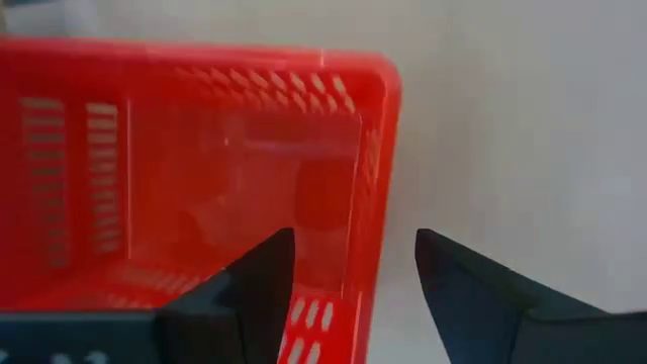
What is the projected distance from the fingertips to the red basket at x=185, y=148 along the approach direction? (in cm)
approximately 5.4 cm
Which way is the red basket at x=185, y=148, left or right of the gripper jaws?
left
